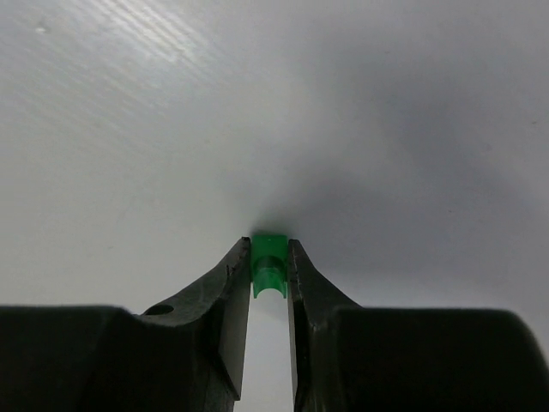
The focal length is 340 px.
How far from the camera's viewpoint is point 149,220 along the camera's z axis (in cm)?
15.0

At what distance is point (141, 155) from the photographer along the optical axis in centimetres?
13.1

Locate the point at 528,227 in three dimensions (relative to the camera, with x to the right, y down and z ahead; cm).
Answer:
(10.2, 0.9, 13.8)

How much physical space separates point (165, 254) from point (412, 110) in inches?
4.91

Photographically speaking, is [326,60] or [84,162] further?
[84,162]

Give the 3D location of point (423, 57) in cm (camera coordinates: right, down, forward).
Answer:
(4.4, -4.6, 10.4)

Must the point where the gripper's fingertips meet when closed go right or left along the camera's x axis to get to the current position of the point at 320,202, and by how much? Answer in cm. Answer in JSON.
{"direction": "right", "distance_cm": 2.1}

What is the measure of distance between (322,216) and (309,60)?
0.206 feet

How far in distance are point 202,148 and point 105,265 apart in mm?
90

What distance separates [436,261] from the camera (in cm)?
15.2

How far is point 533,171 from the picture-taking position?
0.404 feet

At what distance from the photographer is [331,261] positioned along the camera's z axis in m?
0.157

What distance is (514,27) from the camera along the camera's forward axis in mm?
97

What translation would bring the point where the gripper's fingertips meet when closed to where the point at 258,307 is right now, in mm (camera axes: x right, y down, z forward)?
(-7, 37, 31)

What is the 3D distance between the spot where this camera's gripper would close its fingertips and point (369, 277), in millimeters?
52

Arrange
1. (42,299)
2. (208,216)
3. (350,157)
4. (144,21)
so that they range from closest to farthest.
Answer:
(144,21) < (350,157) < (208,216) < (42,299)

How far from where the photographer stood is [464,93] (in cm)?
10.9

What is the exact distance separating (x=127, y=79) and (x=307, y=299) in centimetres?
9.4

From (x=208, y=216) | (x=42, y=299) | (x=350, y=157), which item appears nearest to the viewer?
(x=350, y=157)

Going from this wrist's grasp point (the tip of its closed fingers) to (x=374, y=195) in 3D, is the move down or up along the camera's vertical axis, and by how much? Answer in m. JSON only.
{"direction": "up", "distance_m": 0.022}

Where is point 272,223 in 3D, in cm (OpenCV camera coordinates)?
(-0.4, 0.8, 14.6)

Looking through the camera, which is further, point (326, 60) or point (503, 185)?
point (503, 185)

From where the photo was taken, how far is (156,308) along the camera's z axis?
7.5 cm

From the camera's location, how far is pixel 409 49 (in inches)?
4.05

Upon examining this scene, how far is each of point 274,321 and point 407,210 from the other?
0.097 meters

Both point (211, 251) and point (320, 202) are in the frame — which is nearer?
point (320, 202)

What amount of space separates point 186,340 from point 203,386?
22 mm
